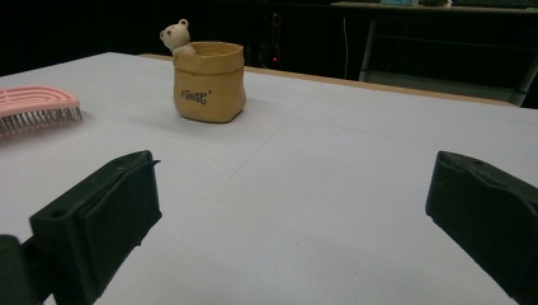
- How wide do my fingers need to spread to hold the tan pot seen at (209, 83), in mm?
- My estimate is 78 mm.
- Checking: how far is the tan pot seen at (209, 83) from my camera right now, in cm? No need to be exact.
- The camera is 29 cm from the tan pot seen at (209, 83).
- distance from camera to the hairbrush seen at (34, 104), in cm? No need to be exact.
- Approximately 27 cm.
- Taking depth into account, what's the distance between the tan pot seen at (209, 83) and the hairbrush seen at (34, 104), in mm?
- I'd say 175 mm.
